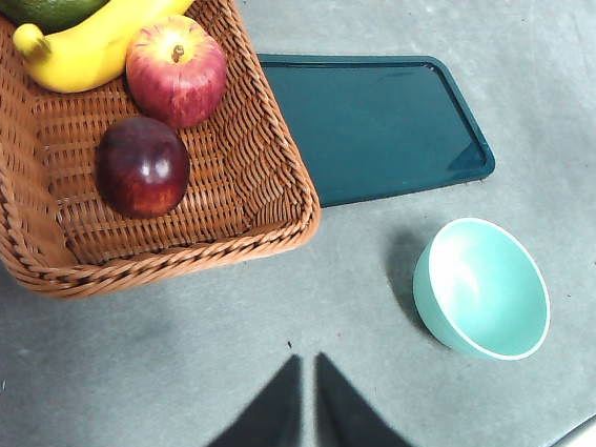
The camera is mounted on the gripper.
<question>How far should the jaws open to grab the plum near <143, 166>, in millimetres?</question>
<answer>Around 57 millimetres.</answer>
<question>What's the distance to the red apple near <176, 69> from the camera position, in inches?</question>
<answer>Around 12.8 inches.</answer>
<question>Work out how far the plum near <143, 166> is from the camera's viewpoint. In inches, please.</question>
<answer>Around 11.5 inches.</answer>
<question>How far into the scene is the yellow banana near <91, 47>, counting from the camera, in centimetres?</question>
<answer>Around 32.7 centimetres.</answer>
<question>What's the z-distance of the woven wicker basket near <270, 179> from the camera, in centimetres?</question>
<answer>Around 35.9 centimetres.</answer>
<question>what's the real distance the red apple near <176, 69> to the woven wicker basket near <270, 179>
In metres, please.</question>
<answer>Around 0.098 metres.</answer>
